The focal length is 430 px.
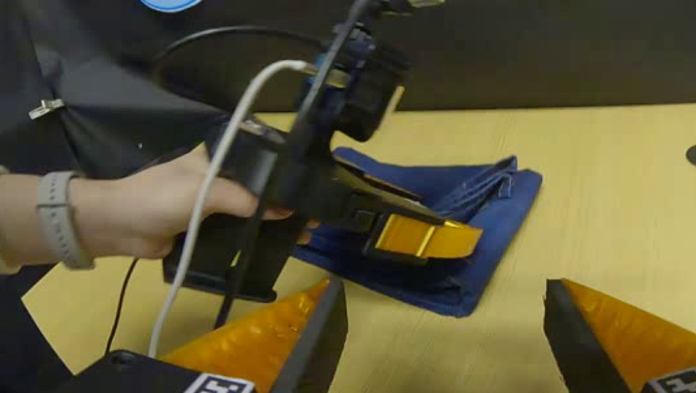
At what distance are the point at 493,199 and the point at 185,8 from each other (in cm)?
66.4

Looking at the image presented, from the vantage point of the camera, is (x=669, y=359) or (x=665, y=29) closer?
(x=669, y=359)

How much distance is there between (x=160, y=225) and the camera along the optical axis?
0.241 meters

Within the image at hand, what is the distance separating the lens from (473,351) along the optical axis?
1.107 ft

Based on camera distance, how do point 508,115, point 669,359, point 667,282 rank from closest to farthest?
point 669,359 < point 667,282 < point 508,115

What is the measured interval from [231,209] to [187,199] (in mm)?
29

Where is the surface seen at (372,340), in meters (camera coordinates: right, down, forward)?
(0.016, 0.159, 0.385)

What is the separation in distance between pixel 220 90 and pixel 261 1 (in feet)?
1.065

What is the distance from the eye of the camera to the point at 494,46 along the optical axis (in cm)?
52.0

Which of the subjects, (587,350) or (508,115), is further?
(508,115)

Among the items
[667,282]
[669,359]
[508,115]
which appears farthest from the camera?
[508,115]

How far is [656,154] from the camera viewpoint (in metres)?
0.419

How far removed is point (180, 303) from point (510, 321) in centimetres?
41.0

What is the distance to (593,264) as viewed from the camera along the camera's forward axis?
0.354 metres

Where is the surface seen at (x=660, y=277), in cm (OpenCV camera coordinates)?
(28.0, 10.7, 30.8)

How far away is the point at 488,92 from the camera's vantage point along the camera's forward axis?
588 mm

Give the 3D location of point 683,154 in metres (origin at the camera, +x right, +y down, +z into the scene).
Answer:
(0.413, -0.035, 0.396)

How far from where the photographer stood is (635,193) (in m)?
0.392

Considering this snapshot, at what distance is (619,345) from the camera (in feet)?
0.321

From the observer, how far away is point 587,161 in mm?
463

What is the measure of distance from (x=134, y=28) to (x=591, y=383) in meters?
1.008

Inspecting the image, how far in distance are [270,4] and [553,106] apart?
0.492 metres
